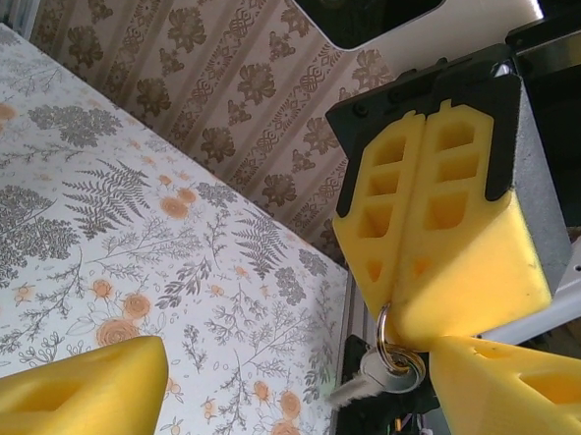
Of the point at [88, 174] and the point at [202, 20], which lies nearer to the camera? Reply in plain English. It's the point at [88, 174].
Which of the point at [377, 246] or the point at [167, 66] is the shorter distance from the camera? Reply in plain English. It looks like the point at [377, 246] is nearer.
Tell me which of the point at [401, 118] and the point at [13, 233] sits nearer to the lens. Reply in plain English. Going with the point at [401, 118].
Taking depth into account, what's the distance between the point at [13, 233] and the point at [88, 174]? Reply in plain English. Estimated: 13.1 centimeters.
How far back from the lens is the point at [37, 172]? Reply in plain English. About 44.4 centimeters.
